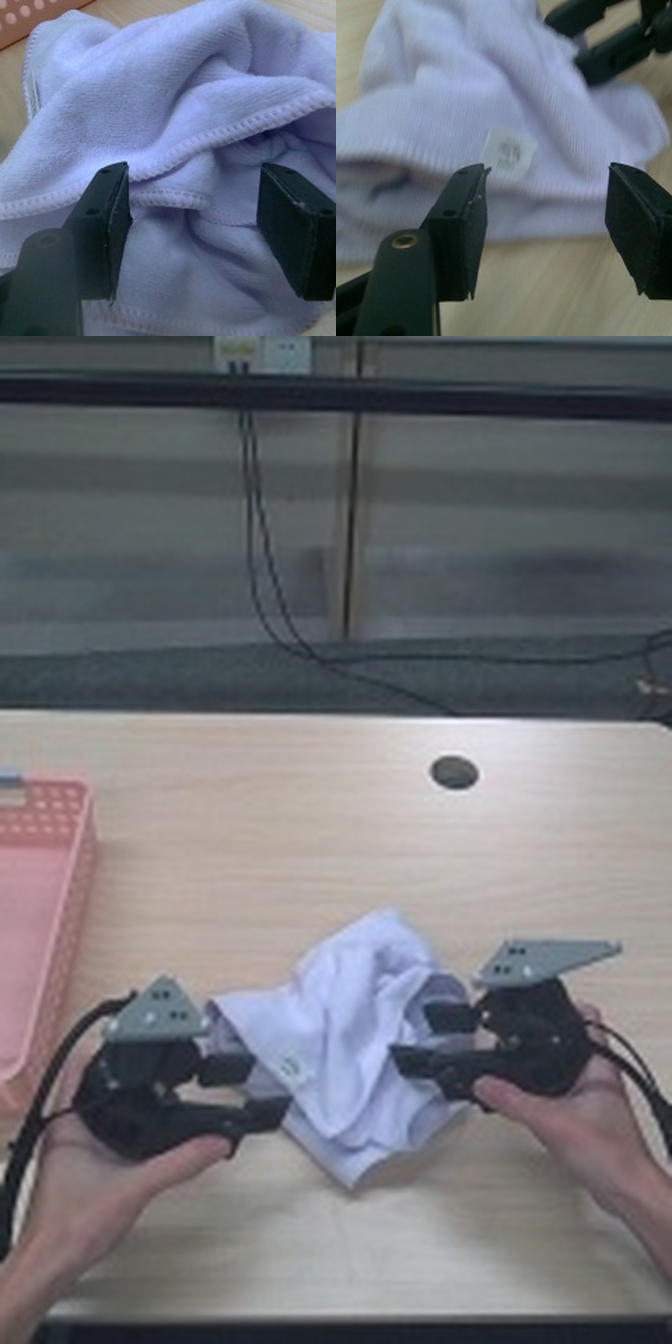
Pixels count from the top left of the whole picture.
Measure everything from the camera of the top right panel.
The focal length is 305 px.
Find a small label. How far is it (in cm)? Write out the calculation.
Pixel: (509, 150)
Edge pixels: (483, 146), (529, 163)
Size in pixels = √((529 - 483)² + (163 - 146)²) = 49 px
Real size ≈ 2.6 cm
Distance = focal length · real size / size in pixels = 305 · 2.6 / 49 = 16.2 cm
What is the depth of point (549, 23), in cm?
19.6
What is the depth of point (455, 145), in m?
0.138
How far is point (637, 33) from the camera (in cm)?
16.0
